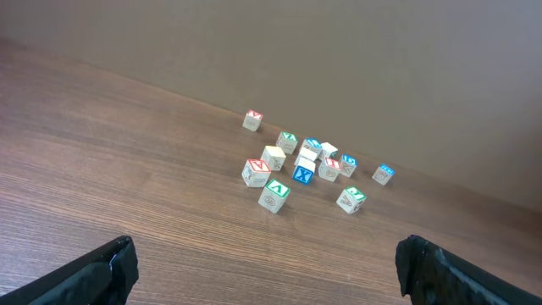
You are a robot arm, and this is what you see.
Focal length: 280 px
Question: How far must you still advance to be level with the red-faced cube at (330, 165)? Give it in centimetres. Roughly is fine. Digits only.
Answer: 37

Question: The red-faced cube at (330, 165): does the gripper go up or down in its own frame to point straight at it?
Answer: down

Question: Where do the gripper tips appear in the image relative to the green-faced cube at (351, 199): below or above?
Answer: below

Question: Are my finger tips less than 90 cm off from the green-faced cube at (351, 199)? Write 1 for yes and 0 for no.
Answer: 1

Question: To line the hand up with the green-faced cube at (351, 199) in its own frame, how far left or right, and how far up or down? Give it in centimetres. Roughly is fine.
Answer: 13 right, 19 down

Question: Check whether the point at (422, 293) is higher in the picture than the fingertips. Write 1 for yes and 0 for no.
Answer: 0

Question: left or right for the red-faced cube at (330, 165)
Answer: right

